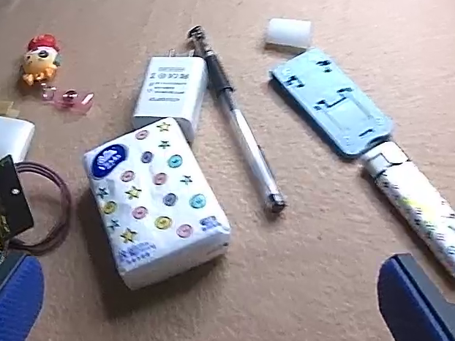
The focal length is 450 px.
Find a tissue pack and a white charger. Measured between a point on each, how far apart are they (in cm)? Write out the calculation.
Tissue pack: at (156, 202), depth ≈ 20.7 cm
White charger: at (170, 87), depth ≈ 25.8 cm
Difference in the image plane ≈ 5.8 cm
Depth difference = 25.8 - 20.7 = 5.1 cm
Total distance = √(difference in the image plane² + depth difference²) = √(5.8² + 5.1²) = 7.7 cm
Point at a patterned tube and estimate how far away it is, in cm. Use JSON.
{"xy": [422, 213], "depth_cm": 20.5}
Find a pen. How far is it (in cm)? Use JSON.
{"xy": [246, 137], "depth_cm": 25.3}
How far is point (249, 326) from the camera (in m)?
0.194
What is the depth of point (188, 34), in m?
0.307
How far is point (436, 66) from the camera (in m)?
0.273
